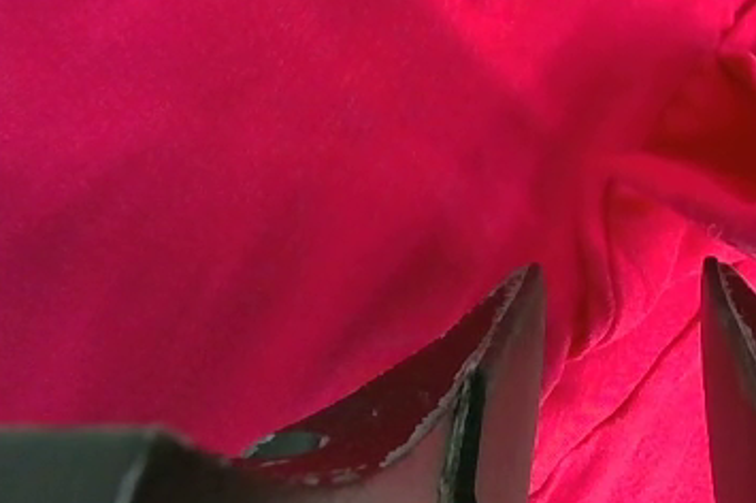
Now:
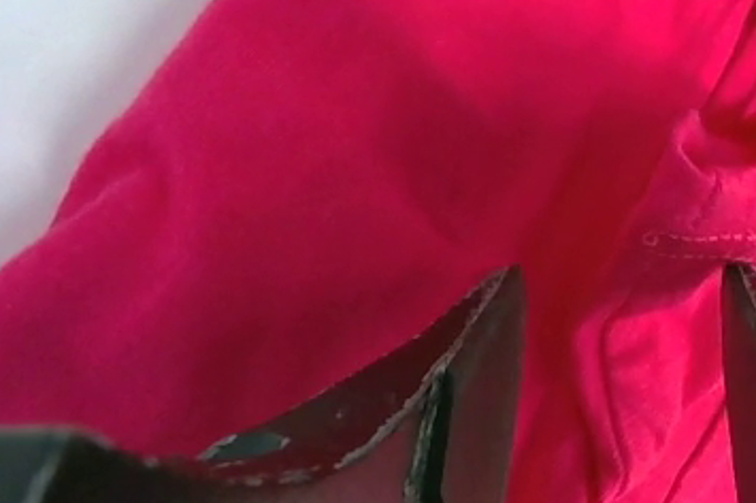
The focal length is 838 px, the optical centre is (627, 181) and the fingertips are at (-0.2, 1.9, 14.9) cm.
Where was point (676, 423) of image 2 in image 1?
[666, 288]
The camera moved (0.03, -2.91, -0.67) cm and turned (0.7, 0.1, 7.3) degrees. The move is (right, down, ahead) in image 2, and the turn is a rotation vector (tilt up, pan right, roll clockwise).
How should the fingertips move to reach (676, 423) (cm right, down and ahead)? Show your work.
Match in image 1: (666, 288)
Lens distortion: small
Corrected for the turn = (666, 288) rotated by (-0.7, -0.1, -7.3) degrees = (679, 293)
Parallax in y = 293 − 423 = -130 px
Pixels from centre = 293 − 181 = 112 px
Depth = (focal length × move down − pixels from centre × move ahead) ÷ parallax = (838 × (-2.91) − 112 × (-0.67)) ÷ (-130) = (-2438.58 − (-75.04)) ÷ (-130) = -2363.54 ÷ (-130) = 18.2 cm
Right of the camera = (x − centre x) × depth ÷ focal length = (676 − 627) × 18.2 ÷ 838 = 1.1 cm
Down from the camera = (y − centre y) × depth ÷ focal length = (423 − 181) × 18.2 ÷ 838 = 5.3 cm
Offset = (right, down, depth) − fingertips = (1.1, 5.3, 18.2) − (-0.2, 1.9, 14.9) = (1.3, 3.4, 3.3) cm
Would closing now pinch that exact spot? no
